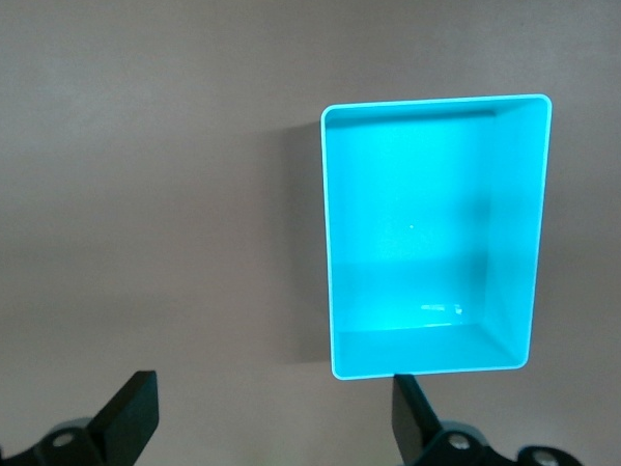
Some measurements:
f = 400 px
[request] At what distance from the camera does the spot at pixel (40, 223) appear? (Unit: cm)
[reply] Approximately 47cm.
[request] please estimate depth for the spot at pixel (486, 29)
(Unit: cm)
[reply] Its depth is about 44cm.
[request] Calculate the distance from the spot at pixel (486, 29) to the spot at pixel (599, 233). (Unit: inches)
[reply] Close to 11in.
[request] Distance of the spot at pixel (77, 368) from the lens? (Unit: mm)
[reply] Maybe 522mm.
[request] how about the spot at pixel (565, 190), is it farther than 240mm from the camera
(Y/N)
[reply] Y
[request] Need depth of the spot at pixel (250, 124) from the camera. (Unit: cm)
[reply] Estimated at 45cm.
